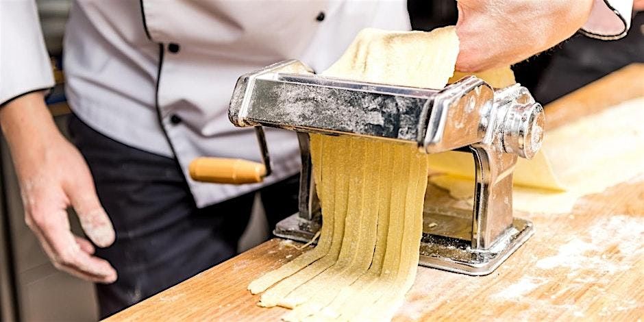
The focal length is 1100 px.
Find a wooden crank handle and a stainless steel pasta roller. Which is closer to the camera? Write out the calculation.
Wooden crank handle: pixel (226, 170), depth ≈ 86.5 cm
Stainless steel pasta roller: pixel (415, 126), depth ≈ 73.2 cm
Depths: 73.2 < 86.5
Closer to the camera: stainless steel pasta roller
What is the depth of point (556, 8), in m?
0.823
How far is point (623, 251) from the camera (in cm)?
84.4
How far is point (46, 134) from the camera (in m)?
0.983
